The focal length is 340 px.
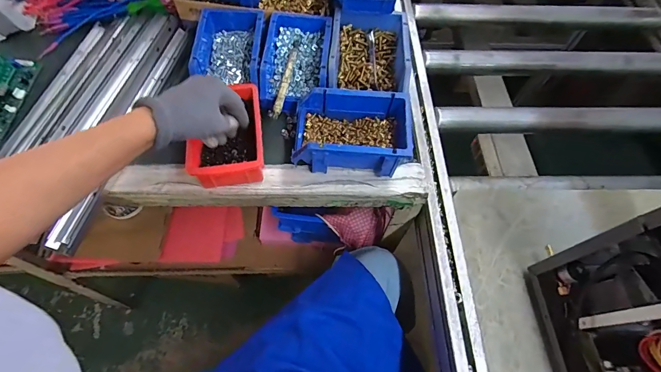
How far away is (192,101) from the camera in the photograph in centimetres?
36.1

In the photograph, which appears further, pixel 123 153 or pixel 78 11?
pixel 78 11

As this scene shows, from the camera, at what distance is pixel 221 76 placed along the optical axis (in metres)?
0.544

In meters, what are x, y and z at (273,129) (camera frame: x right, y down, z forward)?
(-0.088, -0.088, 0.529)

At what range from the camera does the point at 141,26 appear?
0.595 meters

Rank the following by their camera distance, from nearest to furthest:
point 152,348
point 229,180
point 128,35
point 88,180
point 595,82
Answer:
1. point 88,180
2. point 229,180
3. point 128,35
4. point 152,348
5. point 595,82

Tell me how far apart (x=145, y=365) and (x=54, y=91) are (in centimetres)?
86.9

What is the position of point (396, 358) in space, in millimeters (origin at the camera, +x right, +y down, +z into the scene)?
(103, 268, 526)

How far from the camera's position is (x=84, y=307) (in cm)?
110.8

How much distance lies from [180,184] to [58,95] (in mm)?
253

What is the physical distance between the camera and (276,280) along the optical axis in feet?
3.696

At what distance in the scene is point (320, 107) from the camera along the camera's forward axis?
510mm

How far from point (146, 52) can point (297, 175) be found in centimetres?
33.5

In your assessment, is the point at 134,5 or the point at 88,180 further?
the point at 134,5

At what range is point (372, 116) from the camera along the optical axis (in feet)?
1.670

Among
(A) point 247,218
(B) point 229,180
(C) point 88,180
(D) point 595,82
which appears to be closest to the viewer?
(C) point 88,180

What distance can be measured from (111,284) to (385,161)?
3.570 feet

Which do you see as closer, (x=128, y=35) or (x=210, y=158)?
(x=210, y=158)

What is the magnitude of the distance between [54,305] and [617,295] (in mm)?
1478

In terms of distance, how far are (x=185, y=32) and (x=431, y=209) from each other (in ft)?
1.723

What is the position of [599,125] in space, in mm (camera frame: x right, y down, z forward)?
(481, -109, 607)

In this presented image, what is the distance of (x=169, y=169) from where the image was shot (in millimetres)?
487

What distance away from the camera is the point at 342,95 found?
487 mm
